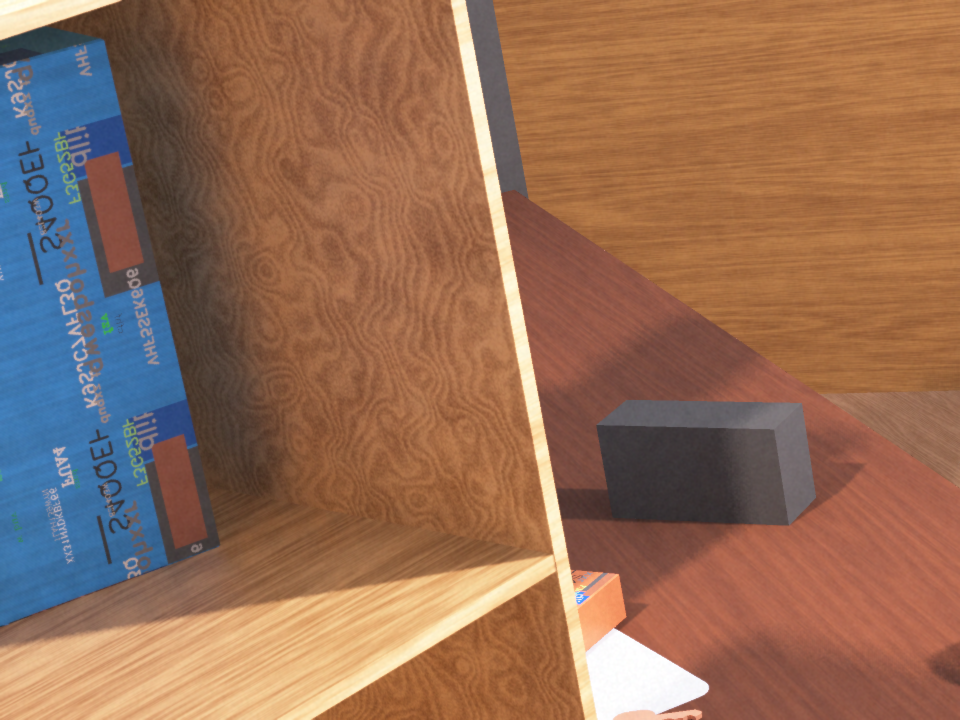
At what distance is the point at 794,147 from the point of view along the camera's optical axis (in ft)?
14.131

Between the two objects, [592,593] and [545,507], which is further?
[592,593]

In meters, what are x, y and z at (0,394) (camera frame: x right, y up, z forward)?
(-0.169, -0.012, 0.894)

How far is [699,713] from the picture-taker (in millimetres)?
1276

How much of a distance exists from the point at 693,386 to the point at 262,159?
0.872 metres

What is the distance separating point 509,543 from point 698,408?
0.646m

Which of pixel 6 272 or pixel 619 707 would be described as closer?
pixel 6 272

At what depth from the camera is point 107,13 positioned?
950 mm

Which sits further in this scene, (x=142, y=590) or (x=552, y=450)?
(x=552, y=450)

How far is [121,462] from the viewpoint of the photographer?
0.921 metres

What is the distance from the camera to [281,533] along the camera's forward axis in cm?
94.9

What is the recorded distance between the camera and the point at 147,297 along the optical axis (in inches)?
35.98

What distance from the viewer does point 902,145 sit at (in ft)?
13.873

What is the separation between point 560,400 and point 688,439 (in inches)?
11.03

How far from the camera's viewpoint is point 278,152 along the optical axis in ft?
2.983

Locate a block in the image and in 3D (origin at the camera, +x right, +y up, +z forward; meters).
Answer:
(707, 461), at (0.135, -0.060, 1.504)

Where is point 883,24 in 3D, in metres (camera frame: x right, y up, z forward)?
(0.664, 0.552, 4.167)

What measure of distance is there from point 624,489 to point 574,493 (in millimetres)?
68
